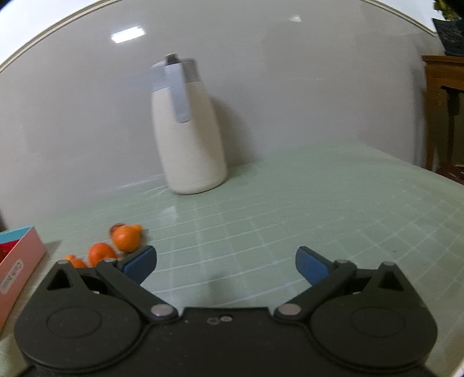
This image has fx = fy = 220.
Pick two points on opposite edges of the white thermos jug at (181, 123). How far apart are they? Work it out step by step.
Physical size ≈ 12.1 cm
Edges: (154, 130), (215, 116)
Size in the image = √((215 − 154)² + (130 − 116)²) = 63 px
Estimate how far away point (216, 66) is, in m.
0.448
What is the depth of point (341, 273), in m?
0.074
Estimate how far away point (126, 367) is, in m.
0.033
